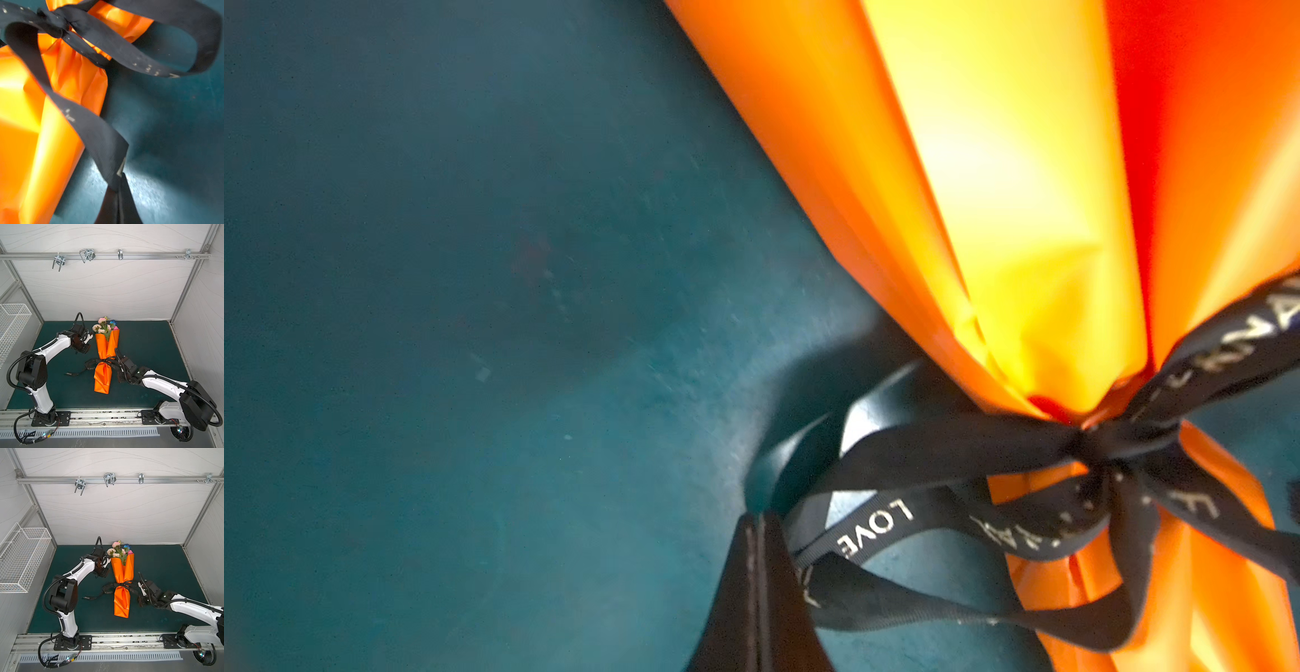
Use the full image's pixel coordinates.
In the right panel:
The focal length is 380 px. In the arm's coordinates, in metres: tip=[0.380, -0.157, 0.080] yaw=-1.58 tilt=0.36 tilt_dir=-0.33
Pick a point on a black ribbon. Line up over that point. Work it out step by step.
Black ribbon: at (870, 524)
Going straight down, the gripper lands at: (733, 431)
Offset right in the picture ≈ 0.058 m
Offset up in the picture ≈ -0.036 m
Picture right, in the arm's axes = (cos(yaw), sin(yaw)) = (cos(-1.58), sin(-1.58)) = (-0.009, -1.000)
Picture up, in the arm's axes = (-sin(yaw), cos(yaw)) = (1.000, -0.009)
Move = offset right * picture right + offset up * picture up = 0.058 * (-0.009, -1.000) + (-0.036) * (1.000, -0.009) = (-0.037, -0.058) m
Goal = tip + move = (0.380, -0.157) + (-0.037, -0.058) = (0.343, -0.215) m
Length of the move = sqrt((-0.037)^2 + (-0.058)^2) = 0.069 m
Lined up to begin with (within 0.02 m)? 0.069 >= 0.02, so no
